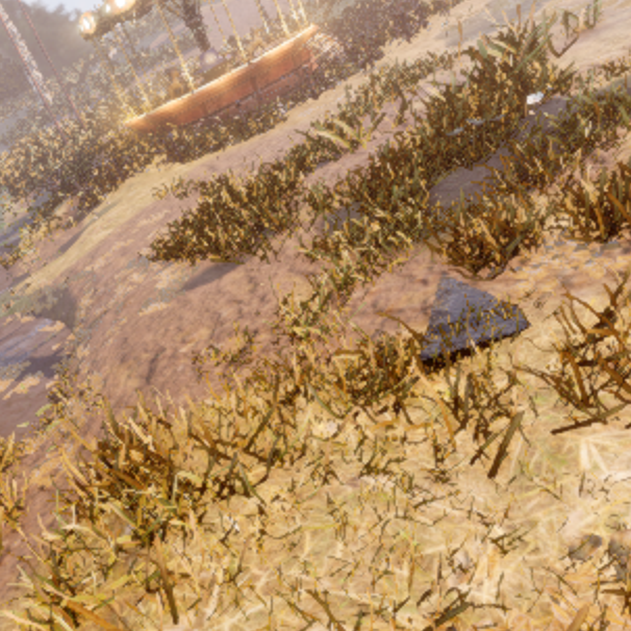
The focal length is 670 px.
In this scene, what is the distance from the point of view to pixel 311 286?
23.2 ft

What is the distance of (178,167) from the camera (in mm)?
18316

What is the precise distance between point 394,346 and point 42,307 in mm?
9844

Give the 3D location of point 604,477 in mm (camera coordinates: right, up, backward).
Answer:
(1371, -818, -3594)

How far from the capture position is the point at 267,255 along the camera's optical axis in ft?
29.0

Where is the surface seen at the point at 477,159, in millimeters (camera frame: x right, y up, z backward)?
(1843, 1850, -8786)

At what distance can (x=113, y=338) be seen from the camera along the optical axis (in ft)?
27.7

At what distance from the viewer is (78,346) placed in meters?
9.35

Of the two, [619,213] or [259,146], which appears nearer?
[619,213]

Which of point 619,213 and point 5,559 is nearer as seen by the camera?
point 5,559

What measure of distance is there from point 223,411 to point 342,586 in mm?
2106

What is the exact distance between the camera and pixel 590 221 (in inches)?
235

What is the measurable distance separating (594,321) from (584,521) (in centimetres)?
180

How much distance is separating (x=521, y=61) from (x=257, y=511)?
9065mm

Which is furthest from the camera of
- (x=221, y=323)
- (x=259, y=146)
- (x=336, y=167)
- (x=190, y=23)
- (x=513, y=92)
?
(x=190, y=23)

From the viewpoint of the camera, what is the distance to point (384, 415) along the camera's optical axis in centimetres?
469

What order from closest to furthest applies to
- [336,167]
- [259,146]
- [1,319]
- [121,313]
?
1. [121,313]
2. [336,167]
3. [1,319]
4. [259,146]

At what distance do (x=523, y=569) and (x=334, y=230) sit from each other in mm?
5247

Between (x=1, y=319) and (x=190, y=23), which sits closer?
(x=1, y=319)

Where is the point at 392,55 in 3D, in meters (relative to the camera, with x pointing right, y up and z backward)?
(1.91, 7.25, -20.14)

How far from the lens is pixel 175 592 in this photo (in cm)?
339

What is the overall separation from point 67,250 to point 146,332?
9402 mm

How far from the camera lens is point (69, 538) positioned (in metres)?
4.50
